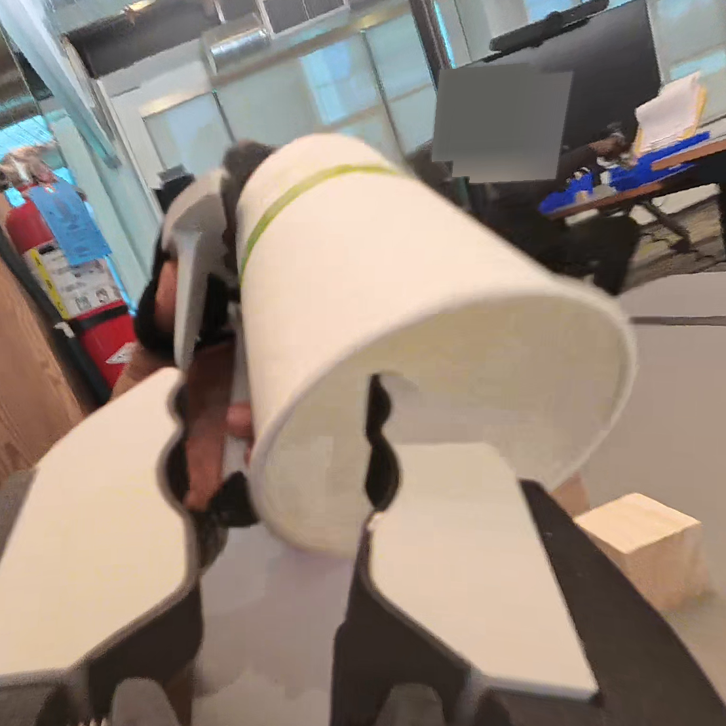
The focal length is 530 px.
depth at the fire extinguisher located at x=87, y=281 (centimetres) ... 69
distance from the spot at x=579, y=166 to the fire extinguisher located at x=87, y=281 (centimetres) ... 276
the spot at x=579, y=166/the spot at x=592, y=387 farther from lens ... spot at x=579, y=166
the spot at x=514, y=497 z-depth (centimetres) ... 9
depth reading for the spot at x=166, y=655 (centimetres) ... 6
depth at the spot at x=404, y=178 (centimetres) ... 15
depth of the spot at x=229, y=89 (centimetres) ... 489
